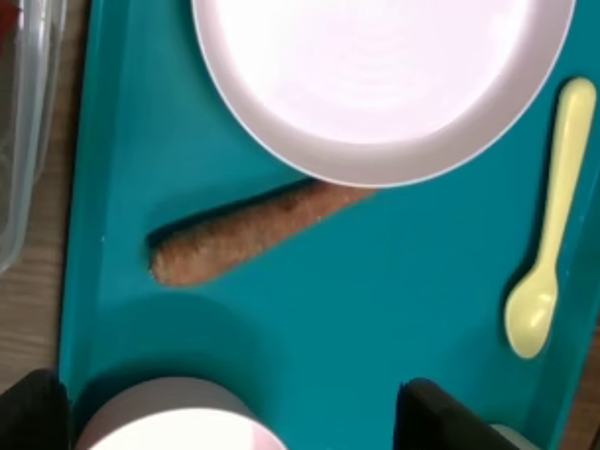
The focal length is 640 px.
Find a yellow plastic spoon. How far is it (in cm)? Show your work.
Position in the image: (532, 303)
Edges: (518, 354), (589, 83)
Size in the image = √((589 − 518)² + (354 − 83)²) = 280 px
True size ≈ 15.8 cm
Depth = focal length × true size / size in the image = 640 × 15.8 / 280 = 36.1 cm
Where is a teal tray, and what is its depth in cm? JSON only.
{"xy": [360, 311], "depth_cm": 35.0}
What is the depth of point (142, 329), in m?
0.323
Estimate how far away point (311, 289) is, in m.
0.340
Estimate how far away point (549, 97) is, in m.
0.341
